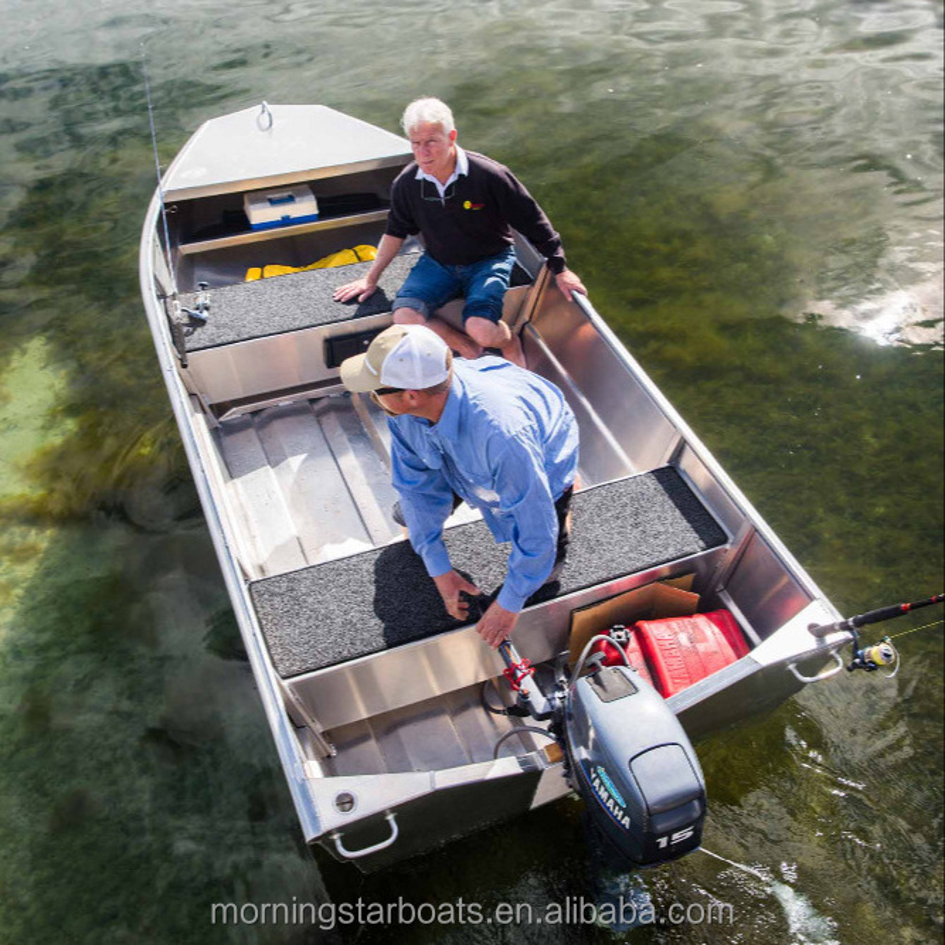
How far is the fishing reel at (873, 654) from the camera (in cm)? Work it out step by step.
Edges: (847, 666), (899, 666)
Real span ≈ 16.9 cm
Apparent span = 899 - 847 = 52 px
Focal length ≈ 780 px
Distance = focal length * real span / apparent span = 780 * 16.9 / 52 = 253.5 cm
